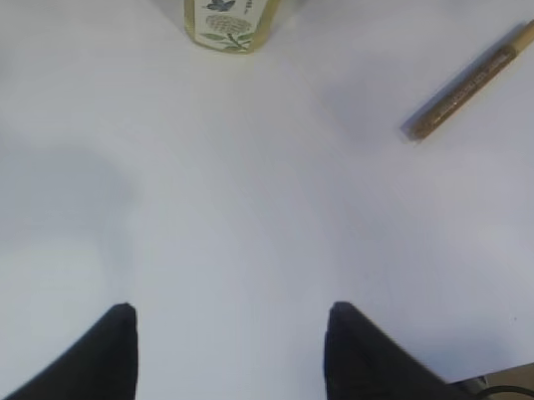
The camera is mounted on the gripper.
Query: Along the approach axis only, how far from the fingertips to the bottle? I need it in mm. Reply in plain English.
Result: That'd be 208 mm.
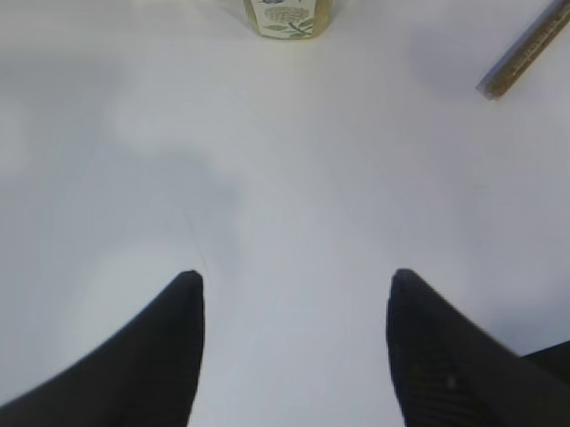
Query: Along the approach axis only, how far from the fingertips to the gold glue pen? I need it in mm. Reply in plain English.
Result: That'd be 245 mm.
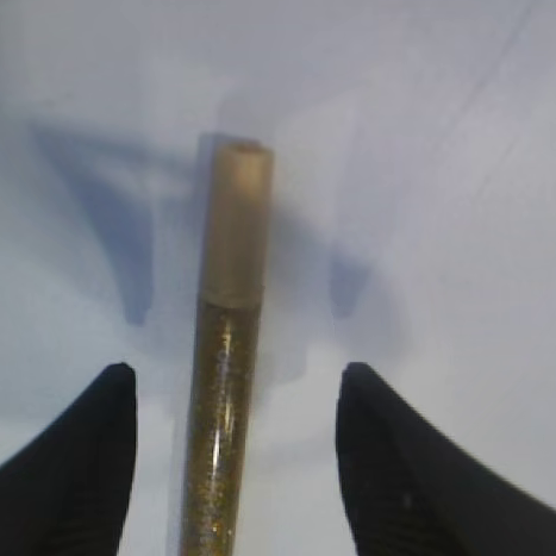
Query: Along the approach axis only, how far from the fingertips to the gold glue pen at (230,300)? I need it in mm. Reply in plain English.
Result: That'd be 6 mm.
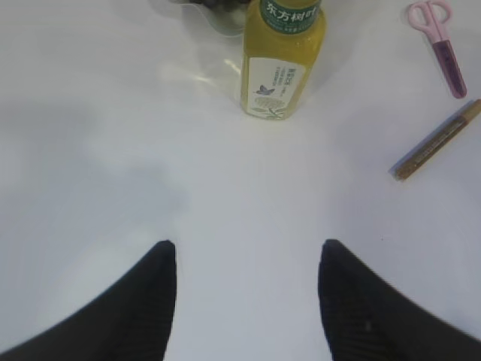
Query: Along the approach axis only, how far from the fingertips to the gold glue pen? I need it in mm. Reply in plain English.
Result: That'd be 280 mm.
